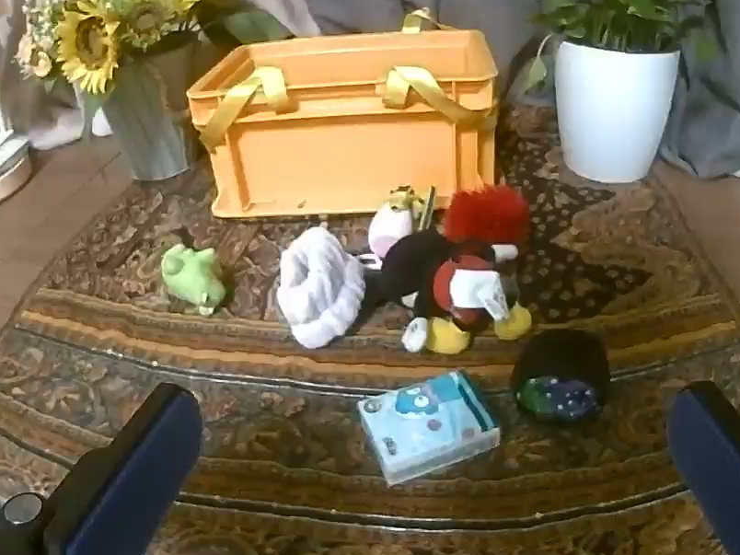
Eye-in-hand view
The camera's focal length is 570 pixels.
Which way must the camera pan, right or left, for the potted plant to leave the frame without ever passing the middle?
Left.

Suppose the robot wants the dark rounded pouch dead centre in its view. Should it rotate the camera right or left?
Right.

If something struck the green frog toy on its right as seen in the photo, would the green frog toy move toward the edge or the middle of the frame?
The edge.

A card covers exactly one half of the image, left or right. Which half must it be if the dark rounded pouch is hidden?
Right.

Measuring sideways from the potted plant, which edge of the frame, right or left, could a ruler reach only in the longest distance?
Left.

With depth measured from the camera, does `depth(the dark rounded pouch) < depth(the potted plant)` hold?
Yes.

